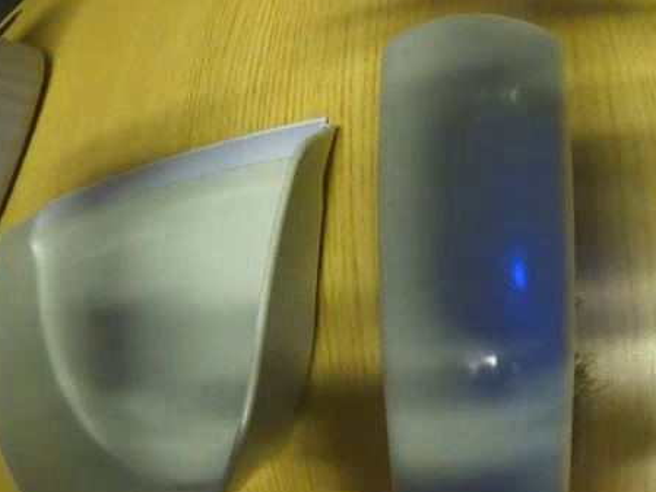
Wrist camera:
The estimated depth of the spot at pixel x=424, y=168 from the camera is 3.5 in.
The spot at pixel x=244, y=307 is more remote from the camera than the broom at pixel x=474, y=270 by 2.8 in.
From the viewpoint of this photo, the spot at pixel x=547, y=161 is 3.3 in away.
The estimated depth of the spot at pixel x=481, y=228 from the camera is 3.3 in.
